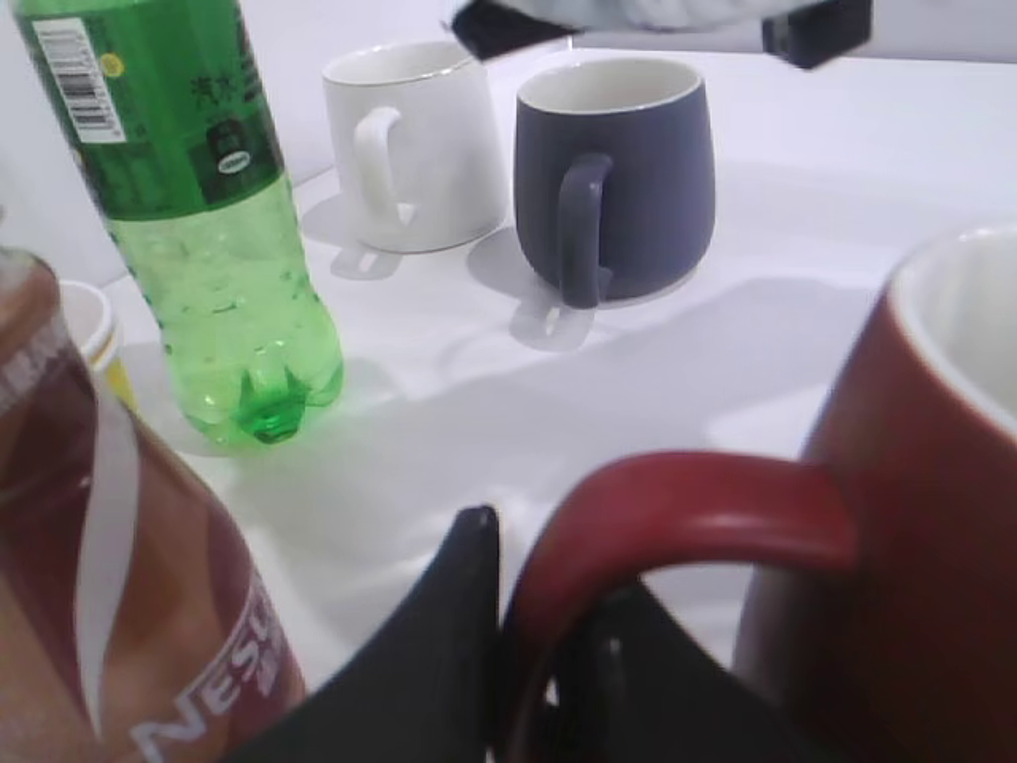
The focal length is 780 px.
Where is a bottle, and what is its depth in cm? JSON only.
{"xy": [153, 83], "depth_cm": 22.0}
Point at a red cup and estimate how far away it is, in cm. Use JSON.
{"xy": [877, 635], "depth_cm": 7.4}
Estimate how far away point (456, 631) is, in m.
0.08
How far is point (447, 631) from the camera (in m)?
0.08
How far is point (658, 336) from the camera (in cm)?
32.1
